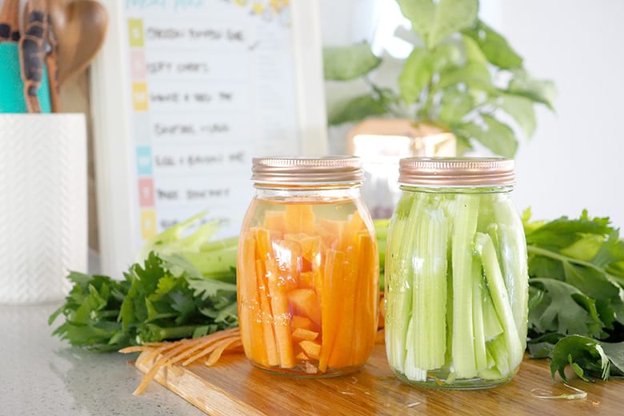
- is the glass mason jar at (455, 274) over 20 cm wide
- No.
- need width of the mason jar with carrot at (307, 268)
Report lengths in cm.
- About 8.5 cm.
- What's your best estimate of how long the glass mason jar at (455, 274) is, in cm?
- It measures roughly 13.2 cm.
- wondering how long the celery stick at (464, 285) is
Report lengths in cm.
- Best guess, 10.4 cm.
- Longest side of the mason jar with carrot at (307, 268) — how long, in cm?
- 13.1 cm or so.
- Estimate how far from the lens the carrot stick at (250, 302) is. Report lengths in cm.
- 72.1 cm, roughly.
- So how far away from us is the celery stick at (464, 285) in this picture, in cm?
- 67.2 cm or so.
